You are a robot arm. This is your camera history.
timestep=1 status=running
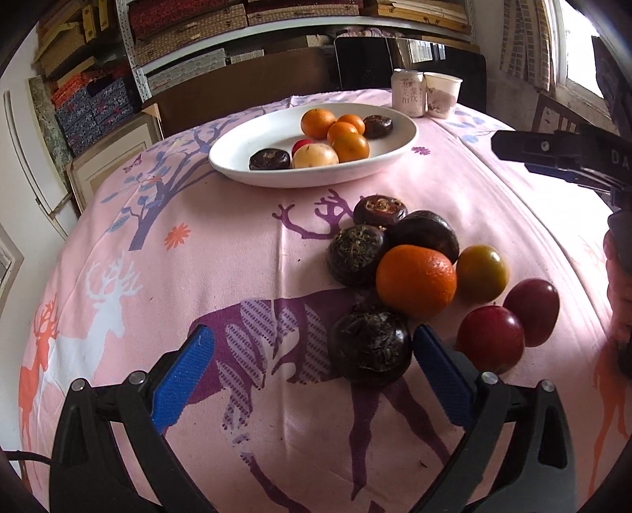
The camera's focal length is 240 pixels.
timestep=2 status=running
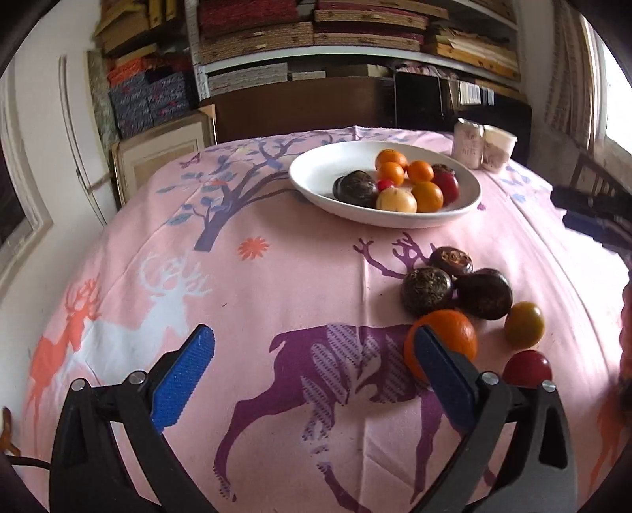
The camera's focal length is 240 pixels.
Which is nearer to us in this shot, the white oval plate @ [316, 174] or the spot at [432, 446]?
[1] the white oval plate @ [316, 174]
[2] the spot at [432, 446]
[2] the spot at [432, 446]
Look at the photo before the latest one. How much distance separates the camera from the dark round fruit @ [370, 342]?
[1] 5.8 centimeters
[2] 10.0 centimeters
[2] 10.0 centimeters
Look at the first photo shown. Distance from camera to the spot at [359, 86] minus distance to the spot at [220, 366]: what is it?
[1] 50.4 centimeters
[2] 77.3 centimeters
[2] 77.3 centimeters
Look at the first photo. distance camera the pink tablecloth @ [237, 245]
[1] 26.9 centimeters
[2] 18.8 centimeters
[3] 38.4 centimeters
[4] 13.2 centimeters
[2] 18.8 centimeters
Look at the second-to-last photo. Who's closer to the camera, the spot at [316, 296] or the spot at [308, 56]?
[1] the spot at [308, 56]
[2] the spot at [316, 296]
[2] the spot at [316, 296]
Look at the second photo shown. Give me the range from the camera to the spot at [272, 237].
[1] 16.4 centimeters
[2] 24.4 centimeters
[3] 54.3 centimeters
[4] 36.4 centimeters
[2] 24.4 centimeters
